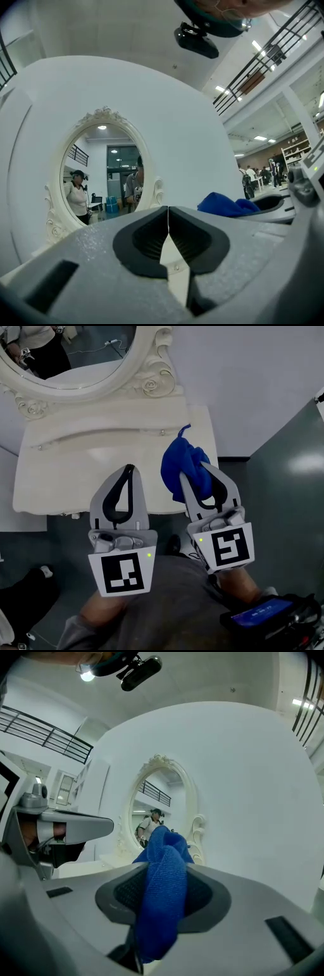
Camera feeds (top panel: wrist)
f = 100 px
[INFO] distance camera to the spot at <211, 114>: 83.5 centimeters
[INFO] less depth (the spot at <159, 208> vs the spot at <252, 130>): the spot at <159, 208>
[INFO] viewer distance to the spot at <113, 86>: 59.4 centimeters
[INFO] closest between the spot at <106, 117> and the spot at <189, 230>: the spot at <189, 230>
[INFO] the spot at <246, 106> observed depth: 176.2 centimeters
[INFO] est. distance the spot at <189, 230> to the spot at <113, 86>: 93.0 centimeters
